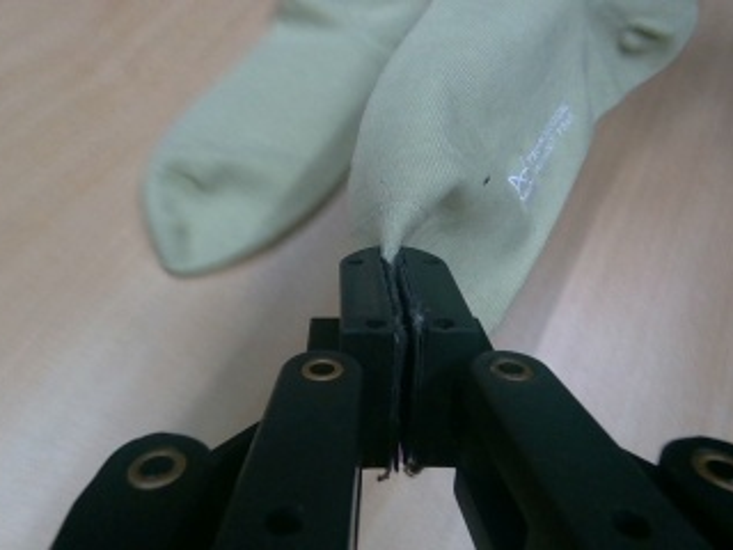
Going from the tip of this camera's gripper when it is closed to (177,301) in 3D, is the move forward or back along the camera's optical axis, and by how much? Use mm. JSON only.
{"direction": "forward", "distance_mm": 70}

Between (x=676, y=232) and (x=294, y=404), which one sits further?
(x=676, y=232)

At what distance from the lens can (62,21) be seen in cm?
23.9

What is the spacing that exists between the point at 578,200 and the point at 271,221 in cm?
13.3

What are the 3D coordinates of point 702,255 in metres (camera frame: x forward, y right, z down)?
(0.220, 0.144, -0.008)

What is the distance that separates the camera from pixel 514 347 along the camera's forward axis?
0.187m

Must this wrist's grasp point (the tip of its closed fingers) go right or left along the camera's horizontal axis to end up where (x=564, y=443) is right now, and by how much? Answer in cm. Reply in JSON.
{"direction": "right", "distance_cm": 2.0}

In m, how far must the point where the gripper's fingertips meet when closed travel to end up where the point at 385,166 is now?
0.034

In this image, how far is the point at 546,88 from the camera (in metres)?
0.154

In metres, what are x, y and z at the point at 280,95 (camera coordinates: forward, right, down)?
(0.233, -0.041, -0.085)

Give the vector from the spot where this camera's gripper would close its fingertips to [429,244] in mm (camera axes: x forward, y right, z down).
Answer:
(17, 12, -16)

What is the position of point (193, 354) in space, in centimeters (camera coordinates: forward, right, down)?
(17.6, -6.2, 2.8)

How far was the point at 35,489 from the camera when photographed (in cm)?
15.2

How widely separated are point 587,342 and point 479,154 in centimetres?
10.0

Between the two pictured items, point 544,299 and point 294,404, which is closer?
point 294,404

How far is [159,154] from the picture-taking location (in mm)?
211

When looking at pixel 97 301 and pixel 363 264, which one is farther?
pixel 97 301

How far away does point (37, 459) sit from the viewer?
156mm

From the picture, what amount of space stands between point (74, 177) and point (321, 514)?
203 mm

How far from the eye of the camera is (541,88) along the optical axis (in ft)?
0.501

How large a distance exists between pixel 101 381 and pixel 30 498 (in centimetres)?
4.0

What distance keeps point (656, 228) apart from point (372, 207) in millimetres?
162

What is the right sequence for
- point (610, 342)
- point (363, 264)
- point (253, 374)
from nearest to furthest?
point (363, 264), point (253, 374), point (610, 342)

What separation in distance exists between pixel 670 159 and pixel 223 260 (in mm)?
211

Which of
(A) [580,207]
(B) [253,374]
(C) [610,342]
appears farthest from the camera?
(A) [580,207]

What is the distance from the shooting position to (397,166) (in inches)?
4.61

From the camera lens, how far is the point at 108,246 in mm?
190
